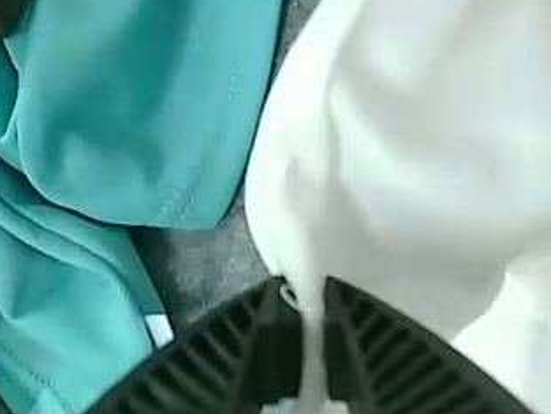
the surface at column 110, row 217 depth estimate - 217mm.
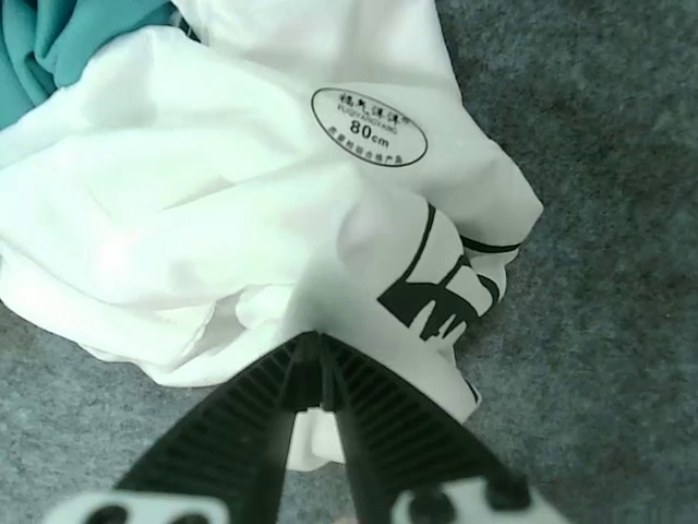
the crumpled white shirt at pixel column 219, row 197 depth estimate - 125mm.
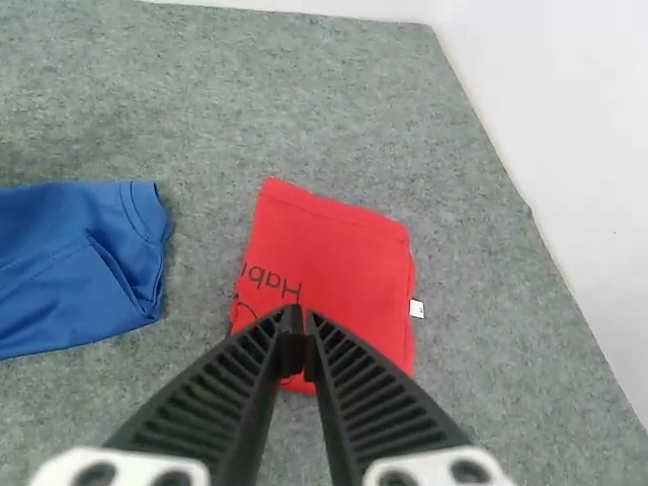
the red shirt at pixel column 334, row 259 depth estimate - 388mm.
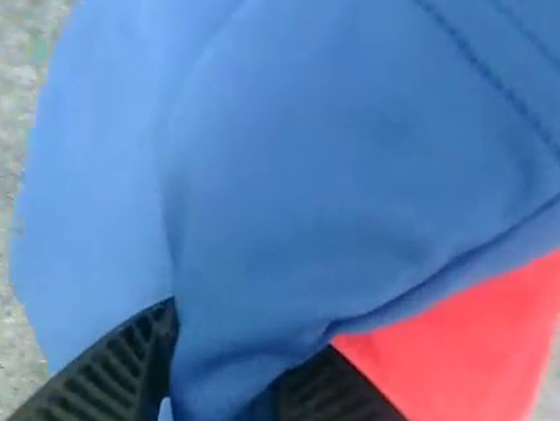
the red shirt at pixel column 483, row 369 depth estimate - 220mm.
